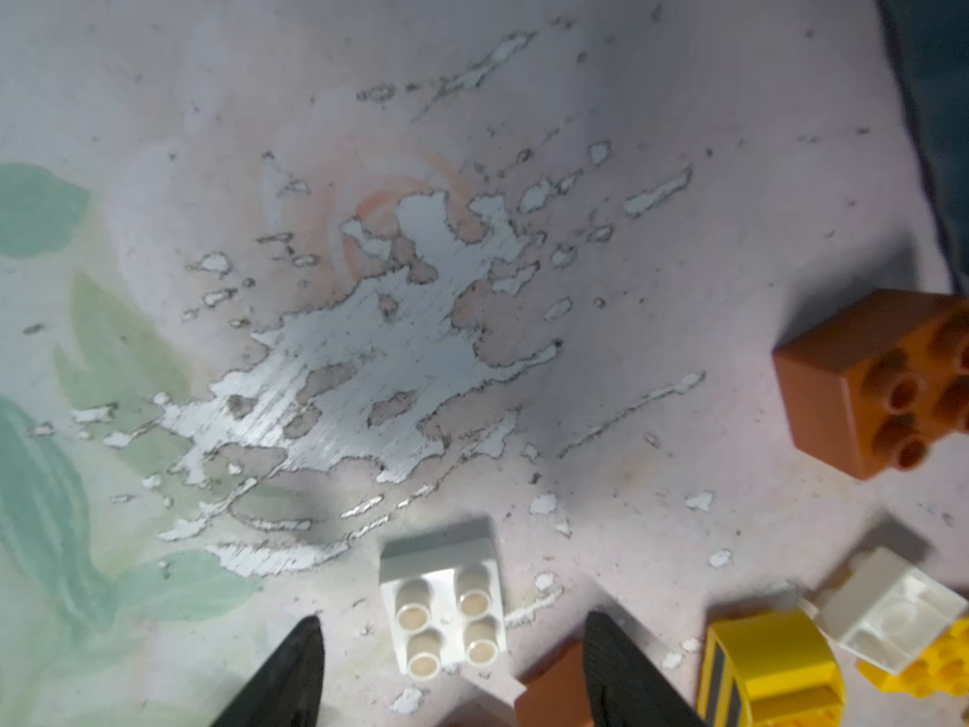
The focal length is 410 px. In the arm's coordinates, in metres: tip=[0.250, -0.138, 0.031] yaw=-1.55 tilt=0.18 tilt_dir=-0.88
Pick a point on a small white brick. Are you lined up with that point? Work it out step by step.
Small white brick: at (442, 620)
Where the gripper would land: (442, 575)
Offset right in the picture ≈ 0.000 m
Offset up in the picture ≈ -0.013 m
Picture right, in the arm's axes = (cos(yaw), sin(yaw)) = (cos(-1.55), sin(-1.55)) = (0.021, -1.000)
Picture up, in the arm's axes = (-sin(yaw), cos(yaw)) = (1.000, 0.021)
Move = offset right × picture right + offset up × picture up = 0.000 × (0.021, -1.000) + (-0.013) × (1.000, 0.021) = (-0.013, 0.000) m
Target = tip + move = (0.250, -0.138) + (-0.013, 0.000) = (0.237, -0.138) m
Length of the move = √((-0.013)² + 0.000²) = 0.013 m
Lined up (within 0.02 m)? 0.013 < 0.02, so yes
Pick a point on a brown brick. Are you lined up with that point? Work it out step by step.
Brown brick: at (886, 383)
Where the gripper would land: (442, 575)
Offset right in the picture ≈ 0.096 m
Offset up in the picture ≈ 0.051 m
Picture right, in the arm's axes = (cos(yaw), sin(yaw)) = (cos(-1.55), sin(-1.55)) = (0.021, -1.000)
Picture up, in the arm's axes = (-sin(yaw), cos(yaw)) = (1.000, 0.021)
Move = offset right × picture right + offset up × picture up = 0.096 × (0.021, -1.000) + 0.051 × (1.000, 0.021) = (0.053, -0.095) m
Target = tip + move = (0.250, -0.138) + (0.053, -0.095) = (0.303, -0.233) m
Length of the move = √(0.053² + (-0.095)²) = 0.109 m
Lined up (within 0.02 m)? 0.109 ≥ 0.02, so no
